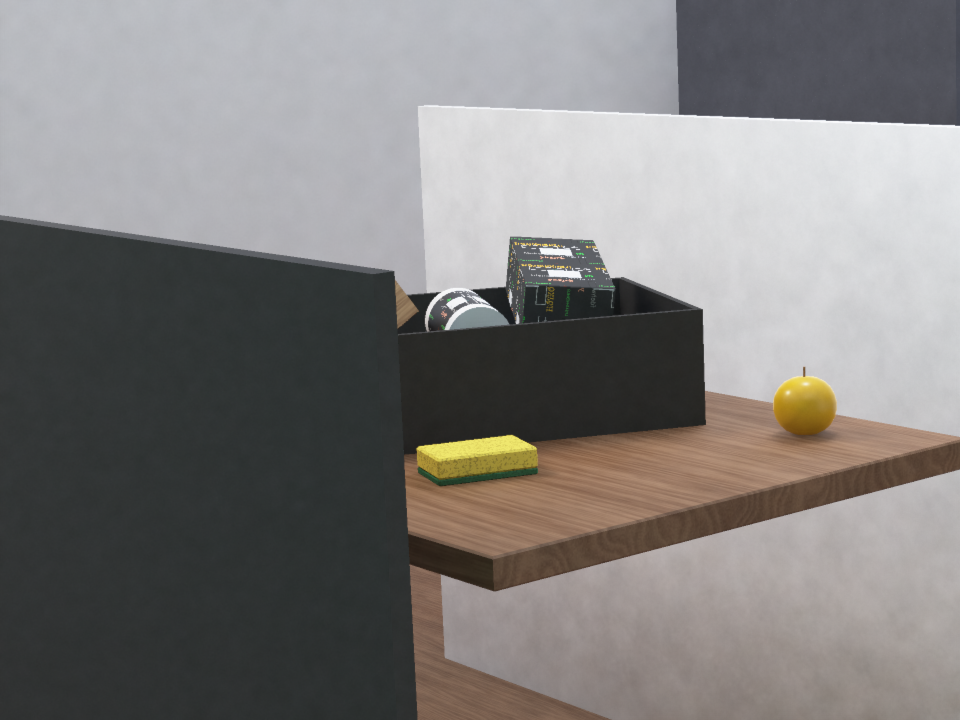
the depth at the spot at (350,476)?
1.72 m
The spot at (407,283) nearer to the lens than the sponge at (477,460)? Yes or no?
no
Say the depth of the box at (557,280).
2.24 m
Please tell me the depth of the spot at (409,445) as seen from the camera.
2.16 m
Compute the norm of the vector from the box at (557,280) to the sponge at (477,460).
0.28 m
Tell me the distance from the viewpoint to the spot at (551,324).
2.18 m
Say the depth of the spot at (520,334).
2.17 m
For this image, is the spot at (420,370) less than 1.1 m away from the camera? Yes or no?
no
